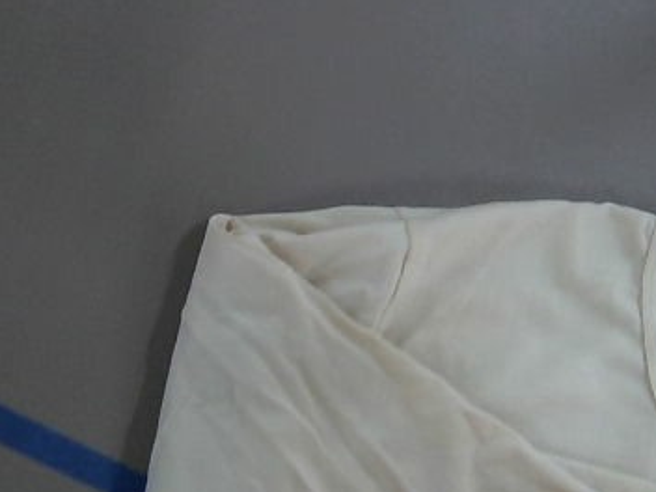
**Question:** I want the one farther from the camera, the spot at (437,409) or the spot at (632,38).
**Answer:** spot at (632,38)

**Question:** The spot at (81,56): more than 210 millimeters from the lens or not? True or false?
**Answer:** true

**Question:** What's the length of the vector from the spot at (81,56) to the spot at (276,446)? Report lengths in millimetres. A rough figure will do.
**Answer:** 149

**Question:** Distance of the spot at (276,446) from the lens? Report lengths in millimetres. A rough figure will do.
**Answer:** 299

